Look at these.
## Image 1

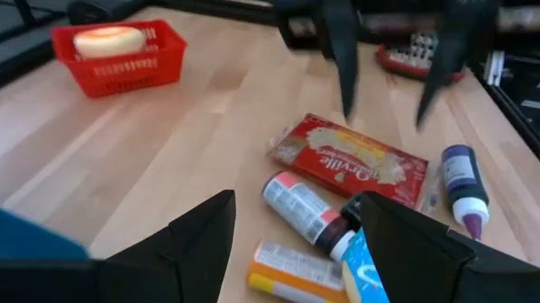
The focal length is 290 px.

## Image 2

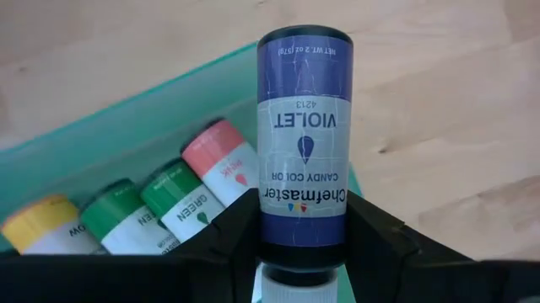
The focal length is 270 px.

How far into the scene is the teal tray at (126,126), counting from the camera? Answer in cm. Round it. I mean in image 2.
19 centimetres.
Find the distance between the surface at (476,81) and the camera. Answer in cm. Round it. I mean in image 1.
Approximately 56 centimetres.
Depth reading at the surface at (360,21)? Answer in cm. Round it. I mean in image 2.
Estimated at 19 centimetres.
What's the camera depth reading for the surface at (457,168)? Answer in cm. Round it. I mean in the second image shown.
Roughly 19 centimetres.
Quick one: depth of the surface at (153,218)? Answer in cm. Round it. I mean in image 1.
The surface at (153,218) sits about 26 centimetres away.
